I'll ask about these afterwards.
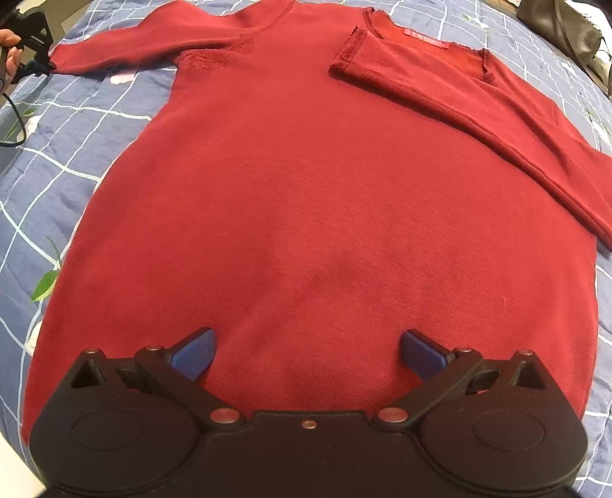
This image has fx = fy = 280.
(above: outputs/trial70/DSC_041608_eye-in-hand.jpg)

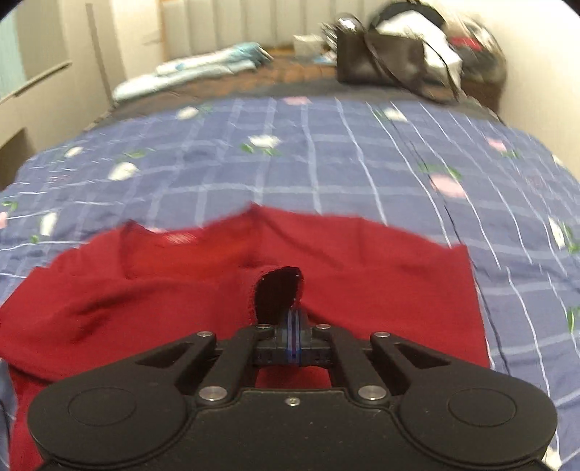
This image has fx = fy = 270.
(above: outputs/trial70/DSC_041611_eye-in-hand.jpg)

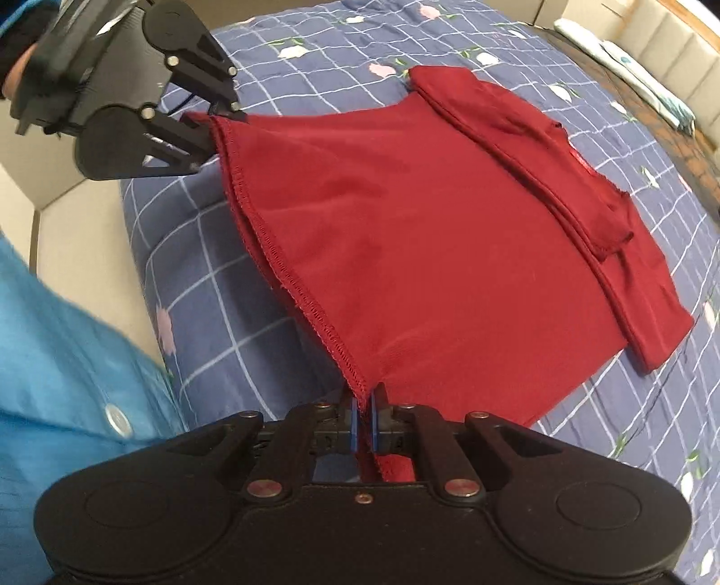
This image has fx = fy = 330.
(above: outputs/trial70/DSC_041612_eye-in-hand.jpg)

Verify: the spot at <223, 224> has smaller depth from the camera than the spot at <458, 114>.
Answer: yes
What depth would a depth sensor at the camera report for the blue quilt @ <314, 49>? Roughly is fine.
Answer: Around 44 cm.
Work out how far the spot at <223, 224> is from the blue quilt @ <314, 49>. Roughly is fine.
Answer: My estimate is 39 cm.
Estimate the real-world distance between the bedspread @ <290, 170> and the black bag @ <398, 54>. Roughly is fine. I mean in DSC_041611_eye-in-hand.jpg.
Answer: 67 cm or so.
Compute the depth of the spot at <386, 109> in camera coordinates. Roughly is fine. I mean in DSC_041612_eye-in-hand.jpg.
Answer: The spot at <386, 109> sits about 37 cm away.
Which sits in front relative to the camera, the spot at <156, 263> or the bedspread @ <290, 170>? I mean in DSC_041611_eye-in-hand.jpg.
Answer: Closer: the spot at <156, 263>
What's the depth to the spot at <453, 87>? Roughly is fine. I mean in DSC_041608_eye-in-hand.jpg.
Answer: That's 21 cm.
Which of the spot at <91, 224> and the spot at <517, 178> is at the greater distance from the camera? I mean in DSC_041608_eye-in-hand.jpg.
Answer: My answer is the spot at <517, 178>.
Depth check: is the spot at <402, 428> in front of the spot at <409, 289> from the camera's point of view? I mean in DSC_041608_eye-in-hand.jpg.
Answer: yes
